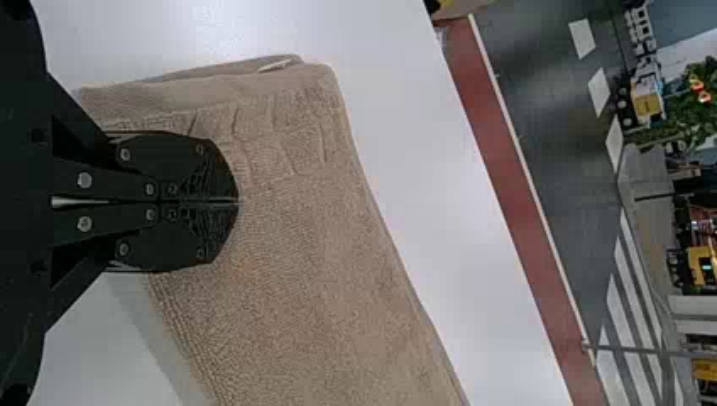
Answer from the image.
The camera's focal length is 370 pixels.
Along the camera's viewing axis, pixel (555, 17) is 4.9 meters out.
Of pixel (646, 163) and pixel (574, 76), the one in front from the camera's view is pixel (574, 76).
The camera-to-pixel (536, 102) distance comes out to 3.5 meters.
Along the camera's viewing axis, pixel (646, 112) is 6.9 meters out.
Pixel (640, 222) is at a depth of 6.1 meters.
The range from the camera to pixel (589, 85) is 5.6 meters.
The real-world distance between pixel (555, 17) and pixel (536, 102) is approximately 2.2 meters.
